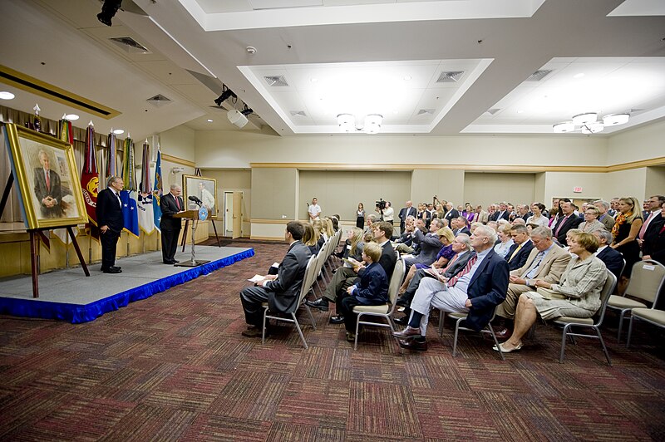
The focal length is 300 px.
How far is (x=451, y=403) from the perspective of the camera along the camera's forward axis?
2.16 meters

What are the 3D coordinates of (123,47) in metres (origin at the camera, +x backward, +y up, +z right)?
(-4.58, 2.68, -3.23)

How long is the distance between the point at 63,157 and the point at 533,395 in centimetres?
613

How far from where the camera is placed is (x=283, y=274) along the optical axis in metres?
2.87

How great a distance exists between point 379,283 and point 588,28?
4.05 meters

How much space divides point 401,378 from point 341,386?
20.5 inches

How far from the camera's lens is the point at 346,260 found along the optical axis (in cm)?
390

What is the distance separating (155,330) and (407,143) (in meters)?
9.29

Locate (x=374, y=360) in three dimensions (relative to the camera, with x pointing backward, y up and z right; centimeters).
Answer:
(-272, -128, 38)

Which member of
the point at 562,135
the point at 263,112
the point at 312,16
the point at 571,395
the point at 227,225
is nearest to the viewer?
the point at 571,395

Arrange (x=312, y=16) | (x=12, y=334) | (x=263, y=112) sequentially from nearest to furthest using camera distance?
(x=12, y=334) → (x=312, y=16) → (x=263, y=112)

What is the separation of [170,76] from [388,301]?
5764 millimetres

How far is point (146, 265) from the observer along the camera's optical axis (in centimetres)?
549

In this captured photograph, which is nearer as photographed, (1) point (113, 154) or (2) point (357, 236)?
(2) point (357, 236)

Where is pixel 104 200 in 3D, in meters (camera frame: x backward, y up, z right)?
(-4.74, 0.33, -3.65)

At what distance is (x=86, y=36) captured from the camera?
4.22 m

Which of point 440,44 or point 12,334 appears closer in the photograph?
point 12,334

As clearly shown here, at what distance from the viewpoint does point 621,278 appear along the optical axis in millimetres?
3912

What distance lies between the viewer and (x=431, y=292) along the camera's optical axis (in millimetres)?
2910

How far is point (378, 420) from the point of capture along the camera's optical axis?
195 centimetres

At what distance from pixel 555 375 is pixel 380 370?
4.92ft

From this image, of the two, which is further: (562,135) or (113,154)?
(562,135)

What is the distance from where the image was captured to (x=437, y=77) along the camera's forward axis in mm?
5902
